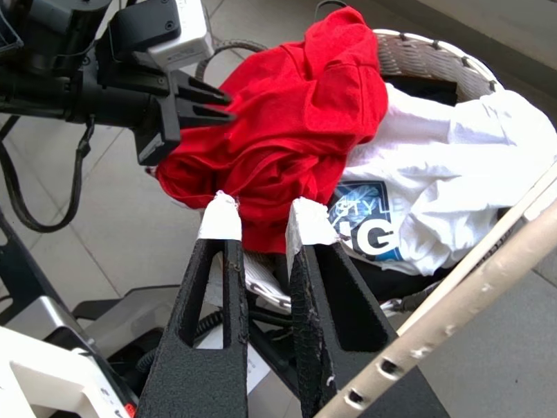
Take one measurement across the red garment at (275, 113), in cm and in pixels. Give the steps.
Actual span ≈ 17.0 cm
Endpoints: (230, 76), (343, 169)
Span in the image = √((343 - 230)² + (169 - 76)²) = 146 px
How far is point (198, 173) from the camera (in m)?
0.519
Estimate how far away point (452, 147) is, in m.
0.447
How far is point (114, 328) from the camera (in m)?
0.737
